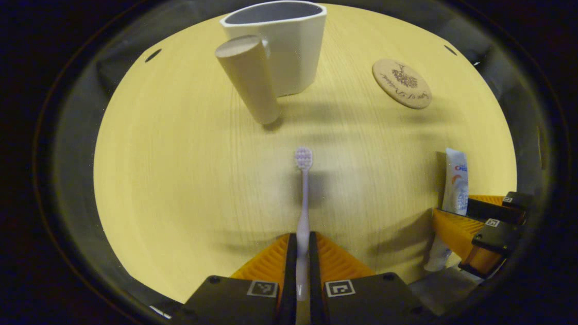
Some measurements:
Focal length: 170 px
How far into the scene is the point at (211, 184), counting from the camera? Approximately 5.8 in
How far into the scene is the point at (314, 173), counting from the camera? Approximately 5.7 in
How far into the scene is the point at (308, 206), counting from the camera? Approximately 5.5 in
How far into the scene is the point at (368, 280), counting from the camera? Approximately 2.2 in
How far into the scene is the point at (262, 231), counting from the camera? Approximately 5.4 in
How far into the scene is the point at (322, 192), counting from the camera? Approximately 5.6 in
